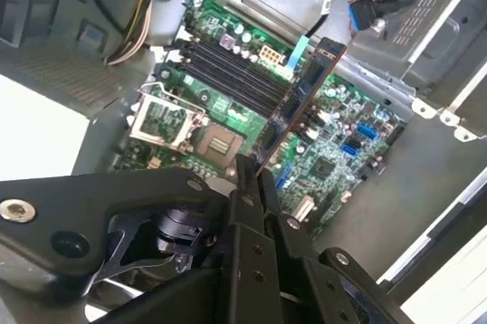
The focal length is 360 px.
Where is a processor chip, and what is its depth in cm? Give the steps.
Location: (218, 145)
Edges: (210, 160), (227, 129)
Size in pixels = √((227 − 210)² + (160 − 129)²) = 35 px
Real size ≈ 3.9 cm
Depth = focal length × real size ÷ size in pixels = 360 × 3.9 ÷ 35 = 40.1 cm
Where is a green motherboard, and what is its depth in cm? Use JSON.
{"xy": [205, 112], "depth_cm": 36.5}
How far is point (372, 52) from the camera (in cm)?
28.2
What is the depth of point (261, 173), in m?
0.155
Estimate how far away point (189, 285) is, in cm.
7.9
